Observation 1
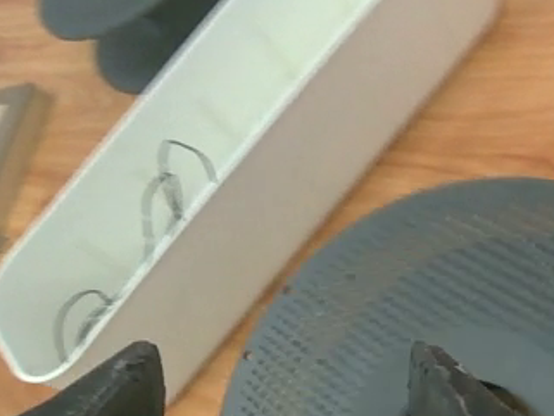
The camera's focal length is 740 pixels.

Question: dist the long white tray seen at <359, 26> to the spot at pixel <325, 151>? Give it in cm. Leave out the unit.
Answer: 6.4

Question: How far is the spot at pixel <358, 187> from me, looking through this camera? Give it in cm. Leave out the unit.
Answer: 41.7

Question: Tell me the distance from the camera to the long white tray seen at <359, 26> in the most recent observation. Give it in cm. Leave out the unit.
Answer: 36.4

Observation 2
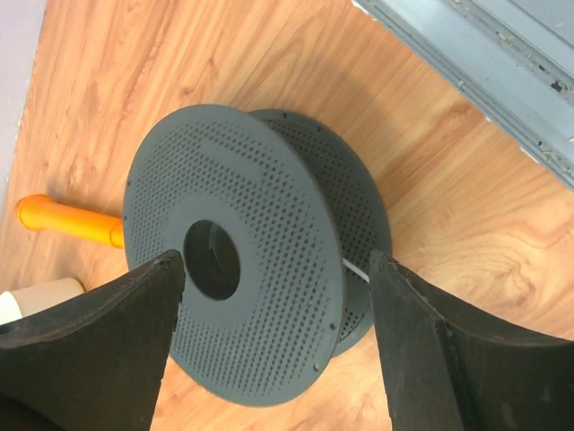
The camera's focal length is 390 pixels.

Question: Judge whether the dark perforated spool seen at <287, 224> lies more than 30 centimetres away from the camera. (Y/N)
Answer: N

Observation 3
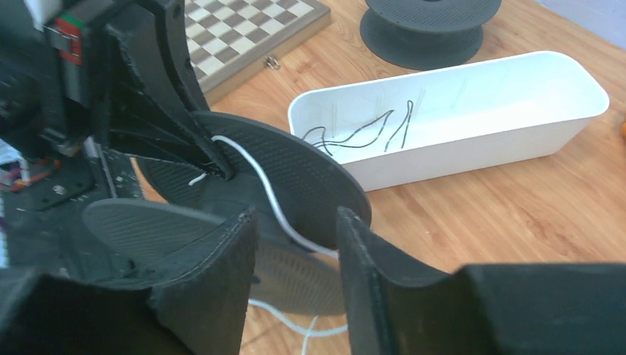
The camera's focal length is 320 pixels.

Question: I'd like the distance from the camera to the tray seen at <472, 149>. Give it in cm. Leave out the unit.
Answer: 33.3

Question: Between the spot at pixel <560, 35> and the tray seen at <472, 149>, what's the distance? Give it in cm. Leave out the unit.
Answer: 34.5

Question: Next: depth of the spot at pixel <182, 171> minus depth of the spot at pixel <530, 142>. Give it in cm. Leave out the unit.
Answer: -11.6

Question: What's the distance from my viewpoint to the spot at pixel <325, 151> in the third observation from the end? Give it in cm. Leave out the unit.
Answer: 38.7

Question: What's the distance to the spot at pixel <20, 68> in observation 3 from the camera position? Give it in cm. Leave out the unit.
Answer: 15.1

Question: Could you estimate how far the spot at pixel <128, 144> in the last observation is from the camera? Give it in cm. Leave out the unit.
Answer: 20.0

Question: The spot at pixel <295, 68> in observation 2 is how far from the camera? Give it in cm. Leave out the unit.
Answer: 26.6

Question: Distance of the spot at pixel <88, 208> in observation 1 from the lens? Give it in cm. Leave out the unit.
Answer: 43.6

